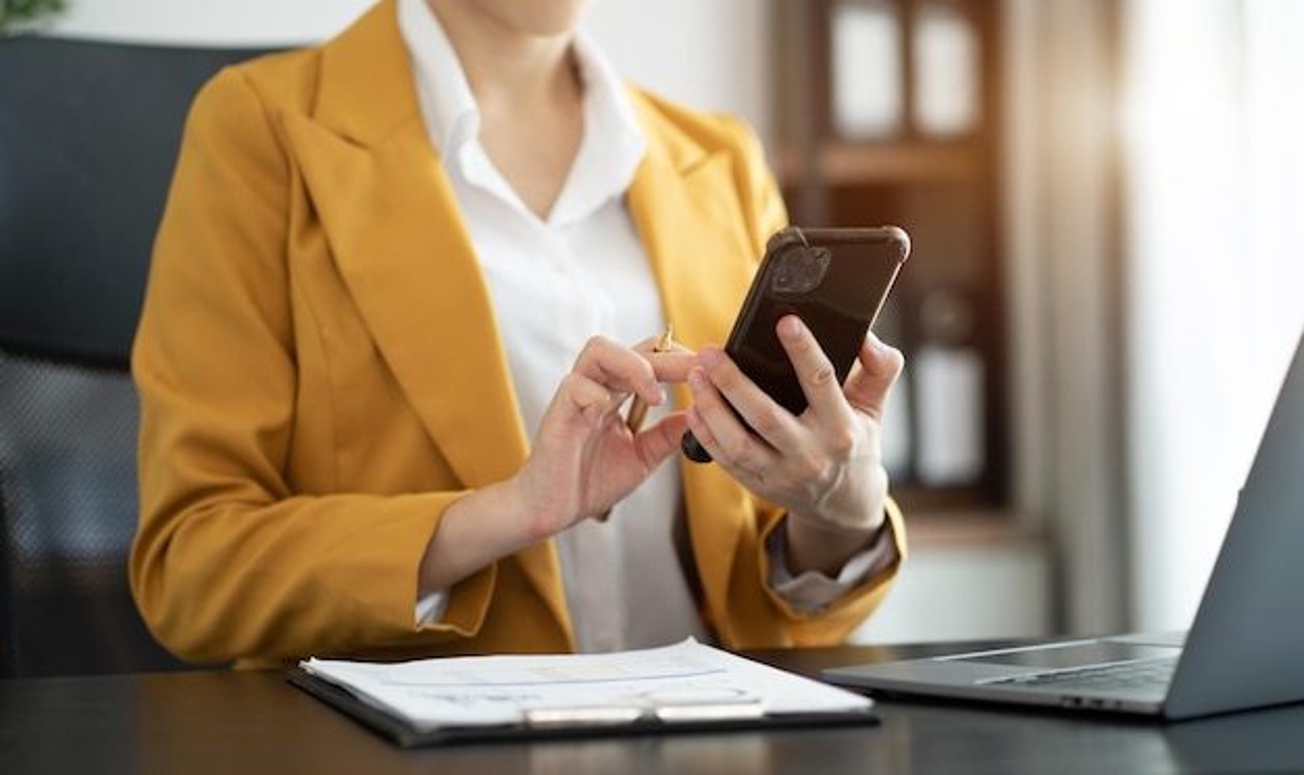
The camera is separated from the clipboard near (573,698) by 132 centimeters.
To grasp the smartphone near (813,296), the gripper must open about 7 centimeters.
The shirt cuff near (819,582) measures 9 centimeters across.
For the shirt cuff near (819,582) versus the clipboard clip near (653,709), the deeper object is the shirt cuff.
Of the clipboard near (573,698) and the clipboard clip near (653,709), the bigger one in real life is the clipboard.
